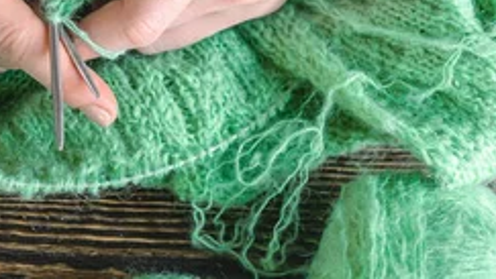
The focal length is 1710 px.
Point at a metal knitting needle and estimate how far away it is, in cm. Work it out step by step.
Location: (56, 88)
Edge pixels: (54, 23), (60, 149)
Size in the image = sqrt((60 - 54)**2 + (149 - 23)**2) = 126 px
True size ~ 5.8 cm
Depth = focal length * true size / size in the image = 1710 * 5.8 / 126 = 78.7 cm
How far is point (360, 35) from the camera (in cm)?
82.1
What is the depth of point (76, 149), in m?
0.82
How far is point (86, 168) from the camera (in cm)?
81.7
